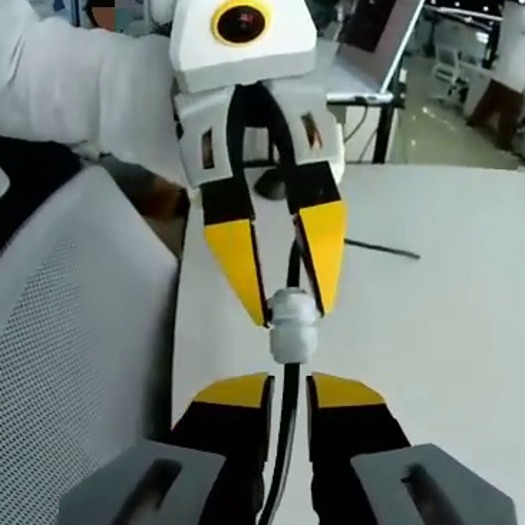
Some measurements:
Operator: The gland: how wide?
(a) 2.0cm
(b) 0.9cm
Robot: a
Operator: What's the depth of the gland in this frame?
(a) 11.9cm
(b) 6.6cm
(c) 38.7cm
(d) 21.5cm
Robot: a
